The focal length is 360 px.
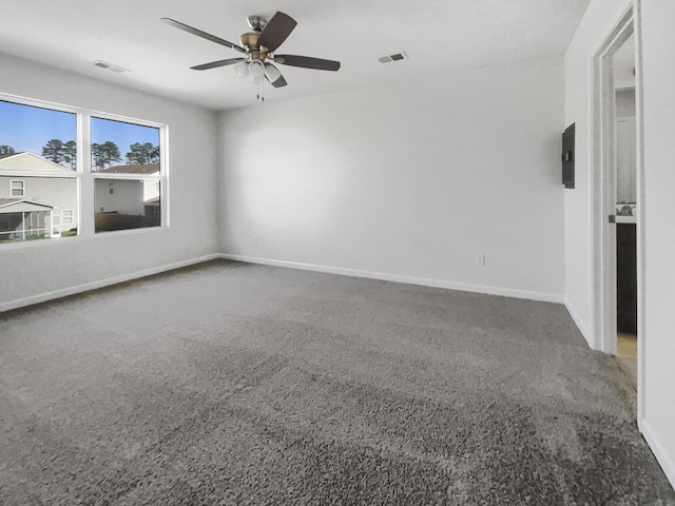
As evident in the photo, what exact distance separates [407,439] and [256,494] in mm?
709

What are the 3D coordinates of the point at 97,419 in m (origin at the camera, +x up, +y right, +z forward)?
(-0.85, -1.23, 1.86)

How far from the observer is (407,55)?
143 inches

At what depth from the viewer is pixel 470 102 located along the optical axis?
409 centimetres

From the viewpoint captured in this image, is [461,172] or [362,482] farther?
[461,172]

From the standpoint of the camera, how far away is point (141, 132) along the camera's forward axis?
509cm

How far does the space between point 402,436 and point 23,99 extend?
15.8ft

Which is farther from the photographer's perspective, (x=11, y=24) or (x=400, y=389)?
(x=11, y=24)

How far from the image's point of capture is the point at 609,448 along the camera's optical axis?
5.24ft

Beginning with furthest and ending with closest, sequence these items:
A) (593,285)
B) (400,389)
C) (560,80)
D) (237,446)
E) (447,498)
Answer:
(560,80)
(593,285)
(400,389)
(237,446)
(447,498)

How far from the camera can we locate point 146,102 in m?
4.90

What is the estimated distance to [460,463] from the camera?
1529mm

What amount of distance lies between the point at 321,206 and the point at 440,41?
2580mm

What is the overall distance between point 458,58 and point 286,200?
297 centimetres

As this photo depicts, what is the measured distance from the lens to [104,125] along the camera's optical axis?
461 centimetres

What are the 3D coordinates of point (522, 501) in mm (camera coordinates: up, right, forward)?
(-915, 682, 1334)

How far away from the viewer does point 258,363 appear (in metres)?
2.49

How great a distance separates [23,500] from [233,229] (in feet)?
16.4

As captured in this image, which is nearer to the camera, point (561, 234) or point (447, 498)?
point (447, 498)

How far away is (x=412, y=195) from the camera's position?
14.9 ft

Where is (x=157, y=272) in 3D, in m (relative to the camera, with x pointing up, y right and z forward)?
(-0.28, -2.61, 5.27)

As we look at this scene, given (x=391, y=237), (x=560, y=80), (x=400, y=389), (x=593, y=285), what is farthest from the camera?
(x=391, y=237)

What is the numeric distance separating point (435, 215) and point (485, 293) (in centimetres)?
109
